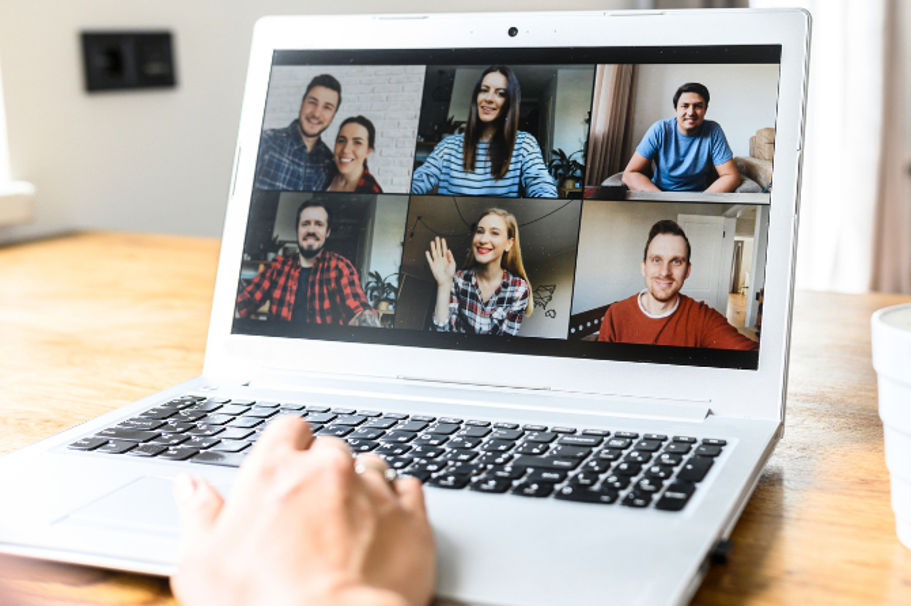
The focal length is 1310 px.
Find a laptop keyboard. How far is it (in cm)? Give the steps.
Position in the image: (438, 450)
Endpoints: (74, 444), (705, 472)
Span in the image = sqrt((705 - 74)**2 + (472 - 444)**2) = 632 px
Physical span ~ 33.7 cm
Distance from the camera = focal length * physical span / span in the image = 1310 * 33.7 / 632 = 69.9 cm
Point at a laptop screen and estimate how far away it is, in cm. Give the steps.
Position in the image: (518, 200)
Endpoints: (253, 204), (771, 192)
Span in the image = sqrt((771 - 253)**2 + (204 - 192)**2) = 518 px
Physical span ~ 32.6 cm
Distance from the camera = focal length * physical span / span in the image = 1310 * 32.6 / 518 = 82.4 cm
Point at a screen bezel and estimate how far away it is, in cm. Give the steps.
Position in the image: (530, 368)
Endpoints: (225, 226), (796, 193)
Span in the image = sqrt((796 - 225)**2 + (226 - 193)**2) = 572 px
Physical span ~ 35.9 cm
Distance from the camera = focal length * physical span / span in the image = 1310 * 35.9 / 572 = 82.2 cm
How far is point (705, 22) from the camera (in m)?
0.818
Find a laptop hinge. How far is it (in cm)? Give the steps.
Position in the image: (487, 394)
Endpoints: (246, 382), (707, 411)
Span in the image = sqrt((707 - 246)**2 + (411 - 382)**2) = 462 px
Physical span ~ 27.8 cm
Distance from the camera = focal length * physical span / span in the image = 1310 * 27.8 / 462 = 78.8 cm
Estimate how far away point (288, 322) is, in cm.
84.2
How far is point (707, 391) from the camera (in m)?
0.763
